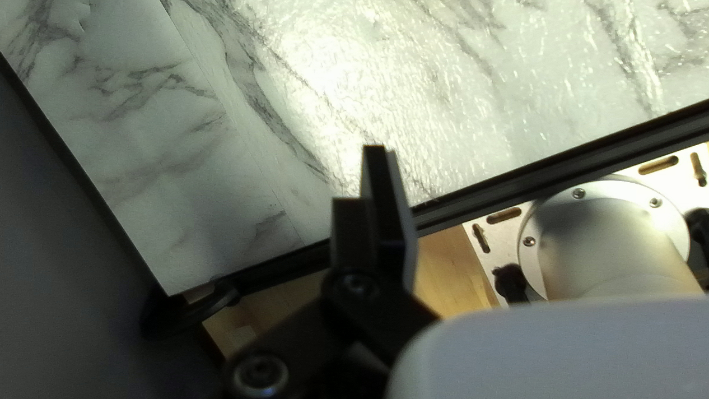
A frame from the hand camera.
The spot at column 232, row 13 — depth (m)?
From where the picture was taken, the spot at column 232, row 13 is about 0.457 m away.
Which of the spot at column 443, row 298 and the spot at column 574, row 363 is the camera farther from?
As for the spot at column 443, row 298 and the spot at column 574, row 363, the farther away is the spot at column 443, row 298.
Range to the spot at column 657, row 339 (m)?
The range from the camera to the spot at column 657, row 339 is 0.076 m.
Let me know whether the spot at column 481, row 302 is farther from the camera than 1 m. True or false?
false
